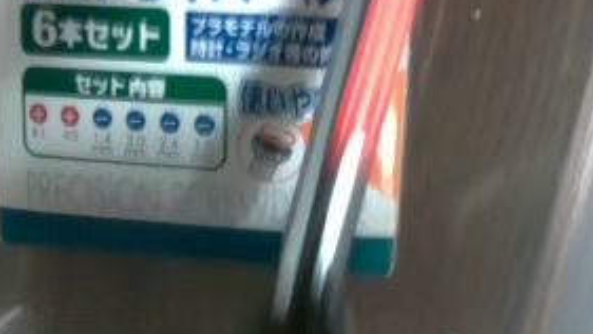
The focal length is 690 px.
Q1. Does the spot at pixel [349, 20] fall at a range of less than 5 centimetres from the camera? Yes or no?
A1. no

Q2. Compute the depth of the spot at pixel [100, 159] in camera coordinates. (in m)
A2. 0.124

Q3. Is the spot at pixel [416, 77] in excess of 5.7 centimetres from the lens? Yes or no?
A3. yes

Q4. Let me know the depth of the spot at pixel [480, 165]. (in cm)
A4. 14.2

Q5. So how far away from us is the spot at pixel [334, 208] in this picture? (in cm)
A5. 11.8

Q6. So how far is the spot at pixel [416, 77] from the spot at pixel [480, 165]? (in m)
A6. 0.023

